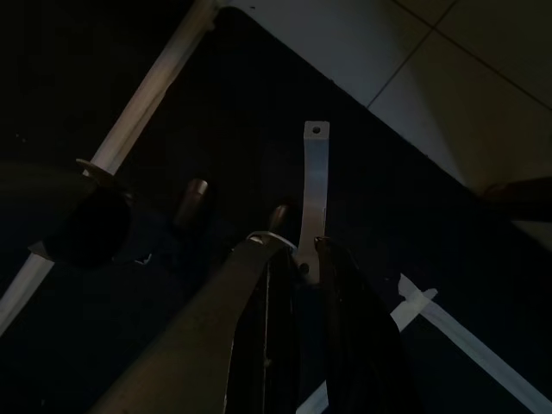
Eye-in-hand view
Q: How far is the spot at pixel (x=131, y=260) located from the spot at pixel (x=28, y=148)? Report lengths in centimetres. Round it.
A: approx. 53 centimeters
Q: Estimate, in the real 3D scene, the distance from the spot at pixel (x=264, y=349) to the spot at pixel (x=430, y=366). Report lengths in centimetres. Round it.
A: approx. 65 centimeters
Q: I need the actual distance from the spot at pixel (x=151, y=217) to the spot at pixel (x=423, y=149), not the on-screen one. Report lengths in centimetres. Round it.
A: approx. 47 centimeters
Q: What depth does the camera see the spot at pixel (x=423, y=149) at? Report lengths in centimetres. Round it.
A: approx. 62 centimeters
Q: Please tell me the depth of the spot at pixel (x=264, y=349) as seen from the camera. Report lengths in centimetres. Round it.
A: approx. 7 centimeters
